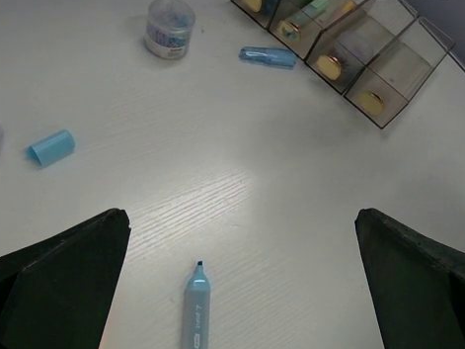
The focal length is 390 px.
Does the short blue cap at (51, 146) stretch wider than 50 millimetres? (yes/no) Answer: no
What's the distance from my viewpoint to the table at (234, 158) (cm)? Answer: 46.6 centimetres
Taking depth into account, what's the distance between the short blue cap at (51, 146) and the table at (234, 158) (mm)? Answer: 196 millimetres
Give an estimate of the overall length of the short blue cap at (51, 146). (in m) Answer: 0.044 metres
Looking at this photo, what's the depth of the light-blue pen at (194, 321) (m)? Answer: 0.355 metres
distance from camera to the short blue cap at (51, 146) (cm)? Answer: 38.3 centimetres
